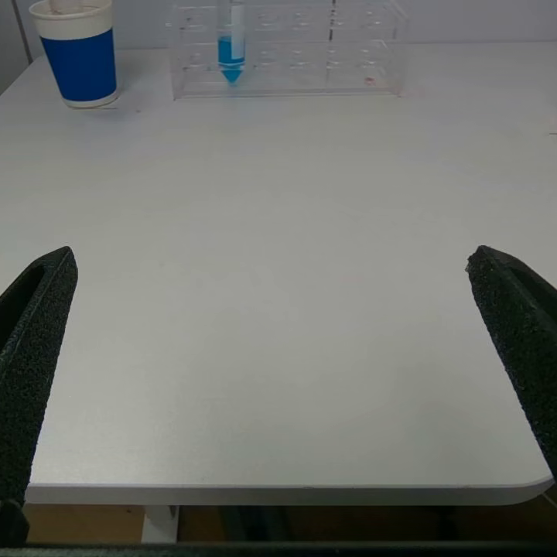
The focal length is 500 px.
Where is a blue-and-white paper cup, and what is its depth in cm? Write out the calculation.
Position in the image: (76, 33)
Endpoints: (46, 55), (114, 51)
Size in pixels = √((114 − 46)² + (55 − 51)²) = 68 px
True size ≈ 6.6 cm
Distance = focal length × true size ÷ size in pixels = 500 × 6.6 ÷ 68 = 48.5 cm
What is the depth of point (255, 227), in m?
0.350
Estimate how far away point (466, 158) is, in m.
0.411
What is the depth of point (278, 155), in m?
0.427
